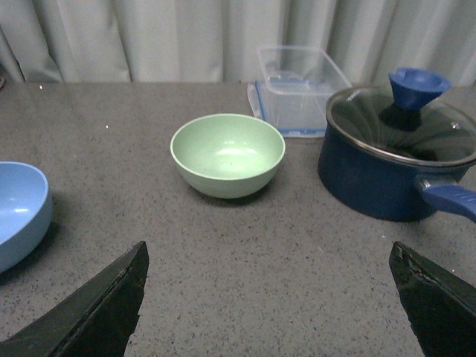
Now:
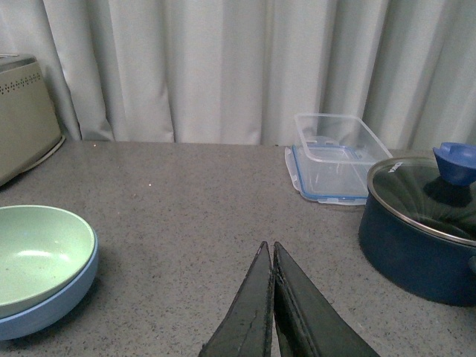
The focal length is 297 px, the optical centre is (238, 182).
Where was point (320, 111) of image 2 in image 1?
[284, 43]
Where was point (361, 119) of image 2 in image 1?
[325, 51]
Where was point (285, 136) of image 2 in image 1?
[248, 72]
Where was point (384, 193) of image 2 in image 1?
[341, 122]
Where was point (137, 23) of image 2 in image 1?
out of view
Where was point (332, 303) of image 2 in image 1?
[291, 227]
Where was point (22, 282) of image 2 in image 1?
out of view
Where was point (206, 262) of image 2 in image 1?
[169, 198]
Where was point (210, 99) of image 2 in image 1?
[166, 31]
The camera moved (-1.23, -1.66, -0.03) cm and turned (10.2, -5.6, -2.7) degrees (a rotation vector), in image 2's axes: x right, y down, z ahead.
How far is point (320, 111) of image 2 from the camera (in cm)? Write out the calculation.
Match in image 1: (284, 43)
Lens distortion: small
Without the rotation = (284, 43) rotated by (-10.2, 5.6, 2.7) degrees = (315, 104)
Shift in y = 104 − 111 = -7 px, too small to triangulate
Estimated depth ≈ 67.1 cm
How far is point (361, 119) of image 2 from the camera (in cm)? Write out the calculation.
Match in image 1: (325, 51)
Lens distortion: small
Without the rotation = (325, 51) rotated by (-10.2, 5.6, 2.7) degrees = (356, 112)
Shift in y = 112 − 119 = -7 px, too small to triangulate
Estimated depth ≈ 66.5 cm
